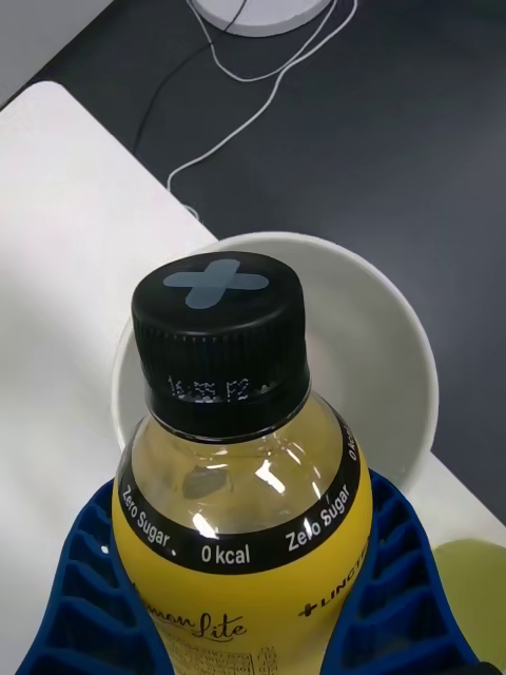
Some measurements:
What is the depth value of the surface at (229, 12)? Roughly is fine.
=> 55 in
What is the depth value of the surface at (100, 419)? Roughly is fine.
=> 20 in
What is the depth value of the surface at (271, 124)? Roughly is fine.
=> 53 in
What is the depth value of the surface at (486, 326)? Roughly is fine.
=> 46 in
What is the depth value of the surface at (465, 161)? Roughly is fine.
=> 49 in
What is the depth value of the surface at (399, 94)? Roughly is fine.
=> 52 in
